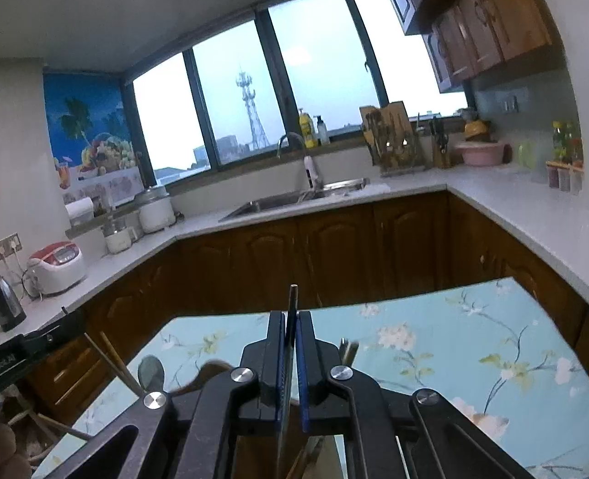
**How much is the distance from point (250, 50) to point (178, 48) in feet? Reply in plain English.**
It's about 2.2 feet.

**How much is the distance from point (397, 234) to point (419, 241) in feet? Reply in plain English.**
It's about 0.4 feet.

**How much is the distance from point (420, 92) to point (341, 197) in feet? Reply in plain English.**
It's about 4.7 feet.

